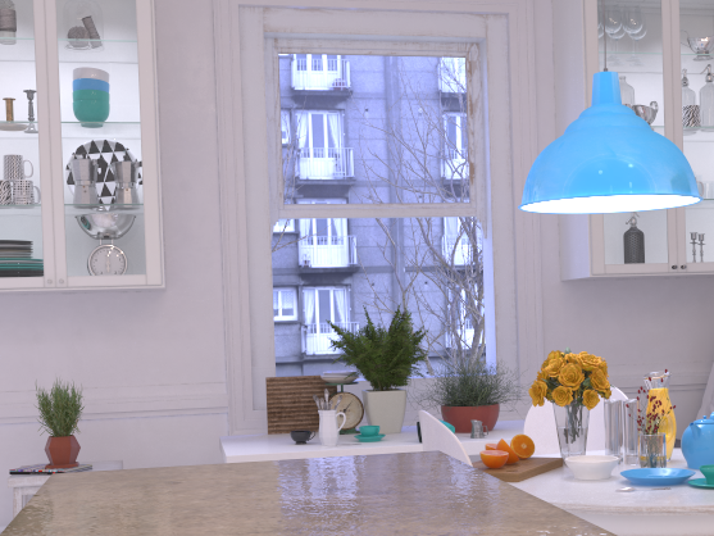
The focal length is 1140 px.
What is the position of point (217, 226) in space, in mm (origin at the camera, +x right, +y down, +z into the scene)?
(-606, -178, 5051)

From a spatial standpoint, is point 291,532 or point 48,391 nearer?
point 291,532

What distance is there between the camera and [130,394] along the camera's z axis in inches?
195

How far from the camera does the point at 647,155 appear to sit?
3.27 m

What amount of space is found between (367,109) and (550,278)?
1.16 metres

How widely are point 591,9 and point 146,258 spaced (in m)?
2.17

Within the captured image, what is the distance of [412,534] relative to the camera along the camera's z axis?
4.01ft

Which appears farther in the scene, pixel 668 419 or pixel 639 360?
pixel 639 360

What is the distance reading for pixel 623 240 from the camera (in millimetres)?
4917

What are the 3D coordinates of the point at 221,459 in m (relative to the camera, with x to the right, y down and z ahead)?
(-0.59, 0.84, 5.00)

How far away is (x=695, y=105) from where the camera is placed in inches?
197

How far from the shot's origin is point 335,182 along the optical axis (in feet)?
17.4

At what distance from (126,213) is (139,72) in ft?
1.84

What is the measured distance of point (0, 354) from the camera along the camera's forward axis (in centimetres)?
489

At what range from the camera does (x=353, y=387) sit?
5.14 meters

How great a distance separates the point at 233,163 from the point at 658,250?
1901mm

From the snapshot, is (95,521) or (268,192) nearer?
(95,521)

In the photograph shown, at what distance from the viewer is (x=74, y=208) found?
4576 mm

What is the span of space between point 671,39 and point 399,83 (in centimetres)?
125

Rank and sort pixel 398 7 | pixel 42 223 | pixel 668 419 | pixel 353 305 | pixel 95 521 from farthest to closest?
pixel 353 305, pixel 398 7, pixel 42 223, pixel 668 419, pixel 95 521

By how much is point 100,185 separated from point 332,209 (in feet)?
3.67

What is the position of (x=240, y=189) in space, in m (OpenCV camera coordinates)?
(-0.51, -0.34, 5.07)

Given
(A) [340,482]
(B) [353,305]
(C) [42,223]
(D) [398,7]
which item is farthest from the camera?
(B) [353,305]
